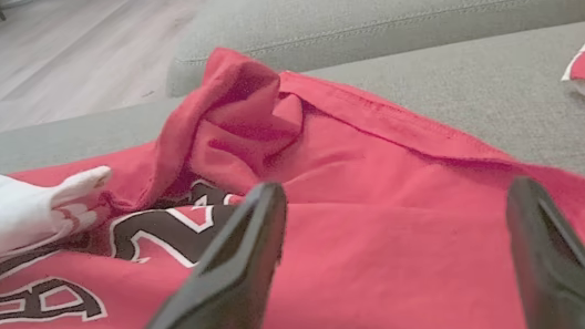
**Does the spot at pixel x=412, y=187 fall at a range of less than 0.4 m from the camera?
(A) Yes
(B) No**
A

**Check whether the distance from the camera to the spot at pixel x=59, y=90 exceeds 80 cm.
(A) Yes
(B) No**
A

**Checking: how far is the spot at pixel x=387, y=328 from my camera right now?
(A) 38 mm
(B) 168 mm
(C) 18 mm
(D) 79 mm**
B

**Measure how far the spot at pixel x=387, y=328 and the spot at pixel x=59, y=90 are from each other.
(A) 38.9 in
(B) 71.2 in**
B

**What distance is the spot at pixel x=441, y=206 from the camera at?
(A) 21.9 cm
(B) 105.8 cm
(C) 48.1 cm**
A

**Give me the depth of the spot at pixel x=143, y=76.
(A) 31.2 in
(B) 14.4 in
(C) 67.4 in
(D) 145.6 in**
C

